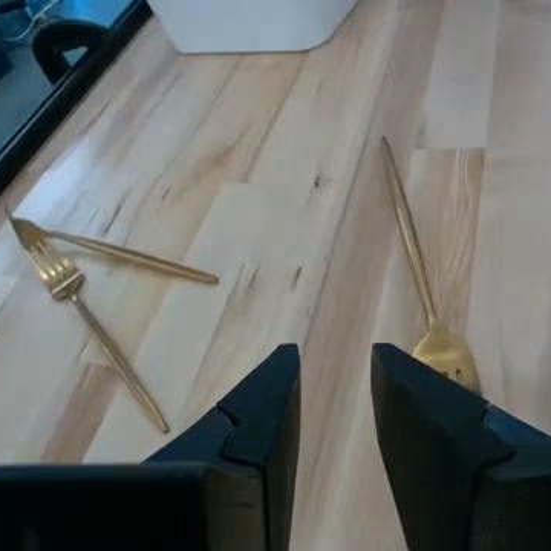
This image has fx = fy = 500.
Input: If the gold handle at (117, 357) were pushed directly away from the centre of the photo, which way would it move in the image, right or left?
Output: Left.
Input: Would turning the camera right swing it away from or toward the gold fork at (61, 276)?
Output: Away from.
